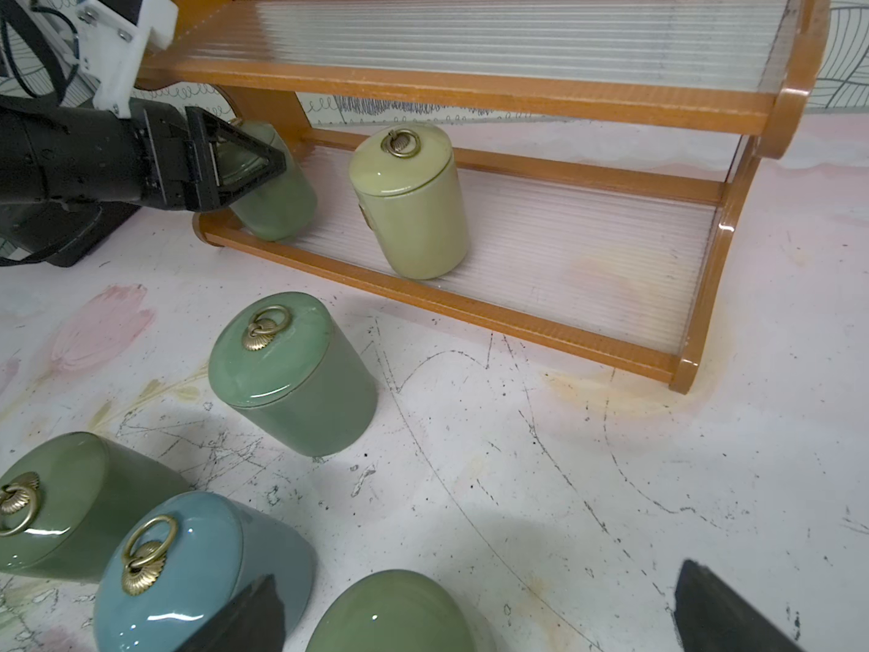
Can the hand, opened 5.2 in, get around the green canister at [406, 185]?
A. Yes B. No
A.
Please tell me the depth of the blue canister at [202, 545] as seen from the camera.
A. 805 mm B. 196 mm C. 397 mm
B.
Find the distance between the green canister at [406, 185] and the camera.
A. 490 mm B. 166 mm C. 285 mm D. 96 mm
C.
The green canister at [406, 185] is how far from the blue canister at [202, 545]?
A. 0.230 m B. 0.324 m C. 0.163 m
A.
